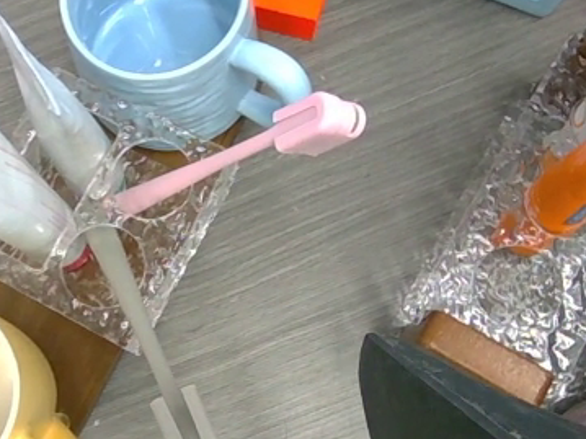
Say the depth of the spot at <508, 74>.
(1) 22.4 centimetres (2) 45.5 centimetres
2

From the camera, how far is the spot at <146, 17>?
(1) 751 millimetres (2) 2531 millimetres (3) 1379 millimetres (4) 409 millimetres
4

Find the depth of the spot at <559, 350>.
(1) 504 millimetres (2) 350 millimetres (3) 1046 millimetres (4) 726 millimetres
2

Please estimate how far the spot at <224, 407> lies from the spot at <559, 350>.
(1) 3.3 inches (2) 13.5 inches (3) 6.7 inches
3

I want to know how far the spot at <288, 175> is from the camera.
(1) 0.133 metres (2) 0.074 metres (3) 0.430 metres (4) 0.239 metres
3

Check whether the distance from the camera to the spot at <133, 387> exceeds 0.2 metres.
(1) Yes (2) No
1

